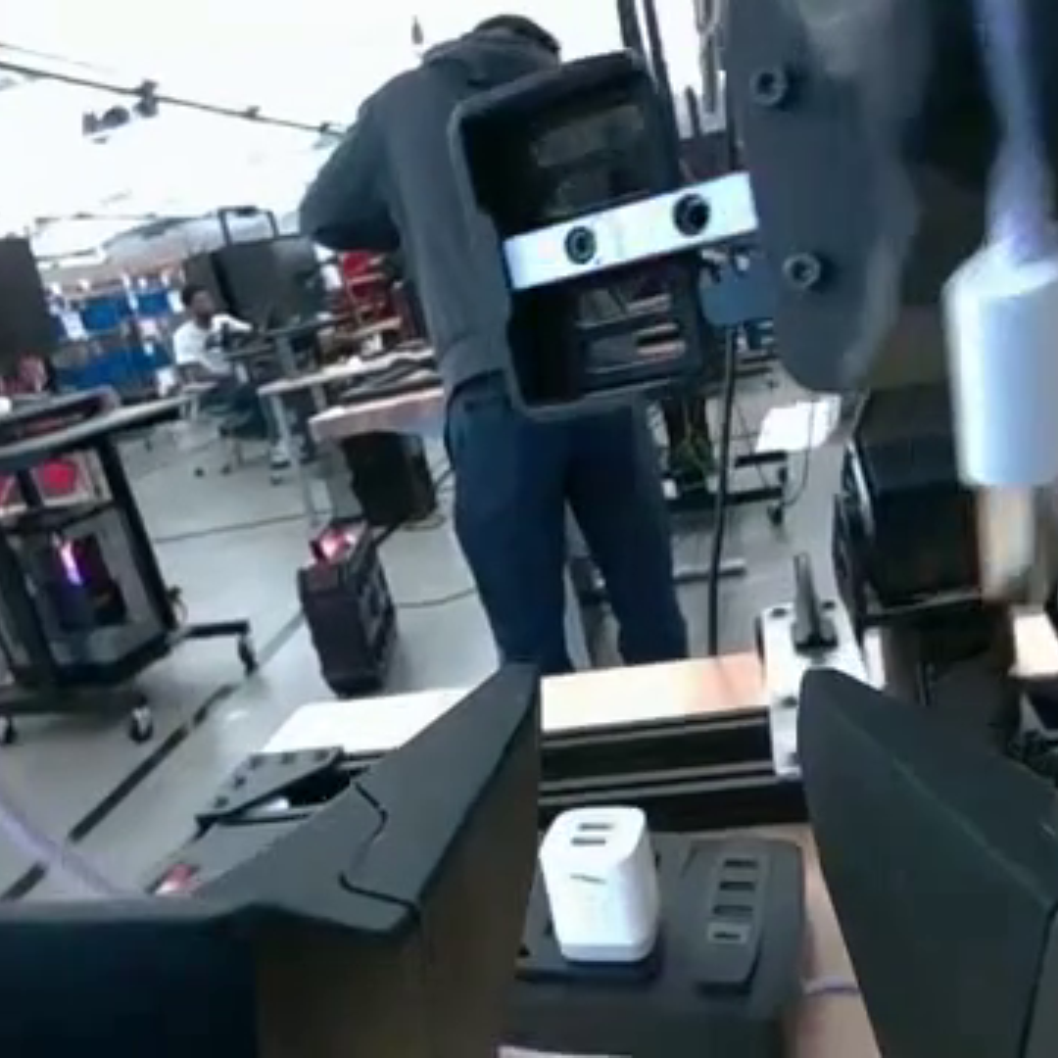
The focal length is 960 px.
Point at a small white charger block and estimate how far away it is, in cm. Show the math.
Position in the image: (595, 850)
Edges: (601, 809), (601, 962)
Span in pixels = 962 - 809 = 153 px
Actual span ≈ 5.0 cm
Distance = focal length · actual span / span in pixels = 960 · 5.0 / 153 = 31.4 cm
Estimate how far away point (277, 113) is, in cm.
438.4
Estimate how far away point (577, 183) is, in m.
0.17
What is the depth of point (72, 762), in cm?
275.4
